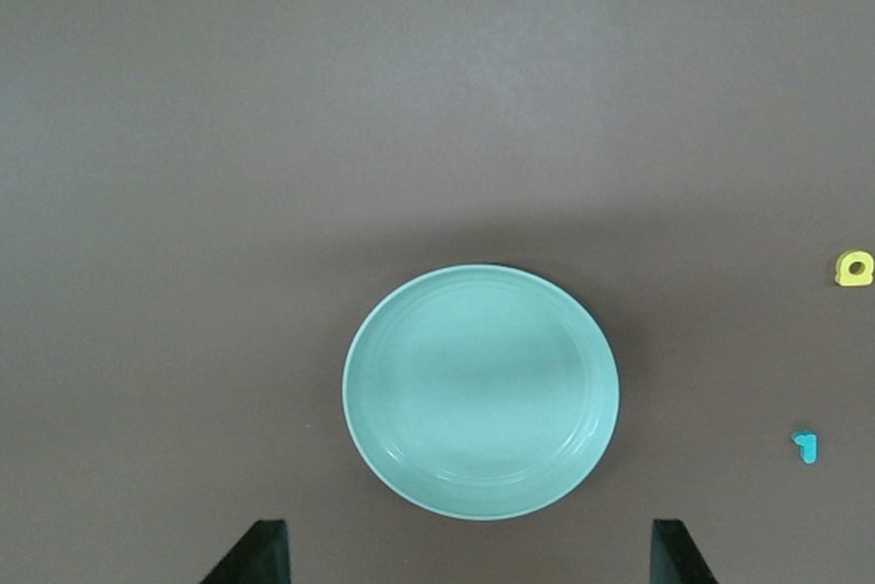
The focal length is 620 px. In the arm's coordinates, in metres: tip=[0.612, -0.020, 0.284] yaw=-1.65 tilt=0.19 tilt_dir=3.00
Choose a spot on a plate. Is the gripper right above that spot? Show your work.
Plate: pixel (482, 376)
Where the gripper would land: (500, 279)
Error right in the image ~ -0.015 m
Error up in the image ~ -0.076 m
Image right, in the arm's axes = (cos(yaw), sin(yaw)) = (cos(-1.65), sin(-1.65)) = (-0.079, -0.997)
Image up, in the arm's axes = (-sin(yaw), cos(yaw)) = (0.997, -0.079)
Move = error right * image right + error up * image up = -0.015 * (-0.079, -0.997) + (-0.076) * (0.997, -0.079) = (-0.075, 0.021) m
Goal = tip + move = (0.612, -0.020) + (-0.075, 0.021) = (0.537, 0.001) m
Distance to move = sqrt((-0.075)**2 + 0.021**2) = 0.078 m
Lined up (within 0.02 m)? 0.078 >= 0.02, so no
